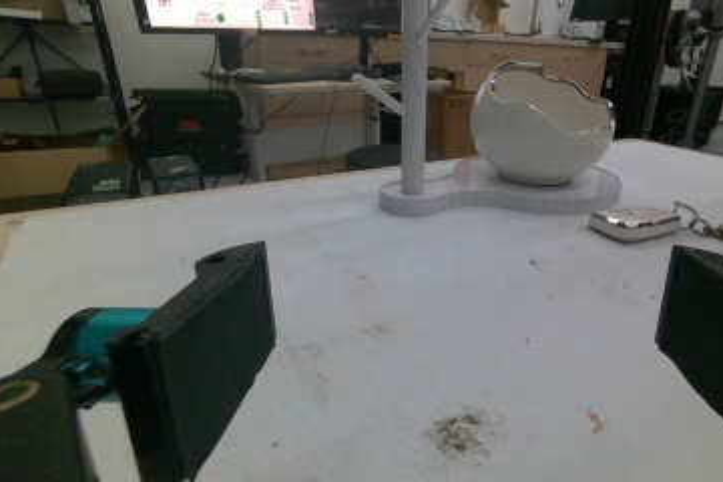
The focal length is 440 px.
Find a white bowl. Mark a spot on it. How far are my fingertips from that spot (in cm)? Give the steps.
Where the fingertips would meet: pixel (459, 269), depth: about 11.4 cm
White bowl: pixel (541, 125), depth: about 36.9 cm
Forward = object depth - fingertip depth = 36.9 - 11.4 = 25.5 cm
Right of the fingertips: about 9.1 cm
Down from the fingertips: about -10.6 cm
Straight-line distance = sqrt(forward^2 + right^2 + down^2) = sqrt(25.5^2 + 9.1^2 + (-10.6)^2) = 29.1 cm
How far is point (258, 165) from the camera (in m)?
1.782
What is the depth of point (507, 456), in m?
0.156
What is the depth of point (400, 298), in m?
0.251
